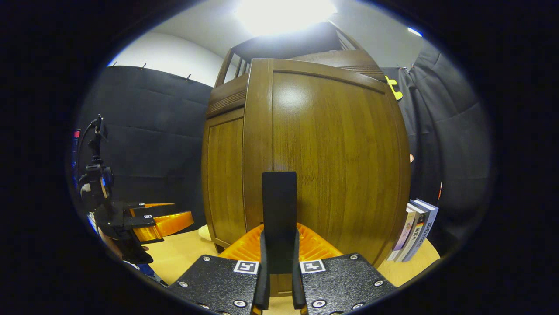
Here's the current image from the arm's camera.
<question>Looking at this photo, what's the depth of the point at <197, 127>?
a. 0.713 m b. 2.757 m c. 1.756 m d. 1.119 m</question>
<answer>d. 1.119 m</answer>
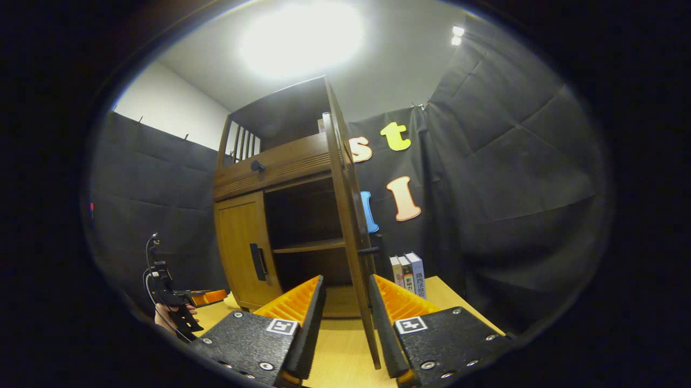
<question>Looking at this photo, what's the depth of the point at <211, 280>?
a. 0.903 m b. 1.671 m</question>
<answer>a. 0.903 m</answer>
